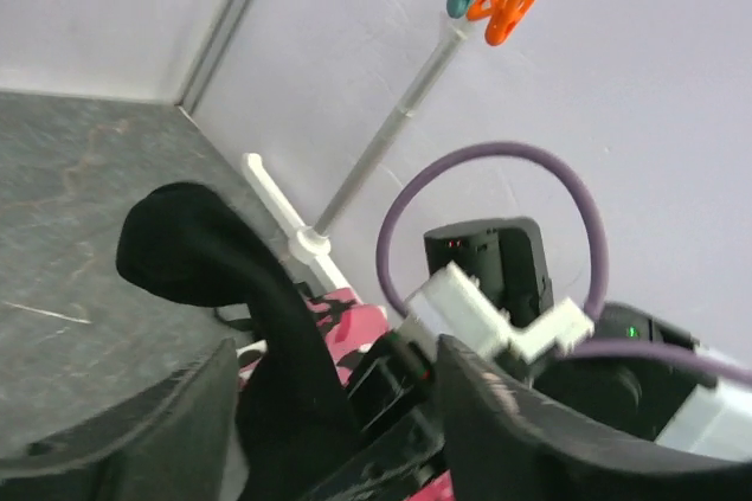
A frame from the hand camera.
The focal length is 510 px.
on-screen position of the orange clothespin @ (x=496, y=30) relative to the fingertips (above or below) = above
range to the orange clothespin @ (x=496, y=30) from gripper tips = 32.2 cm
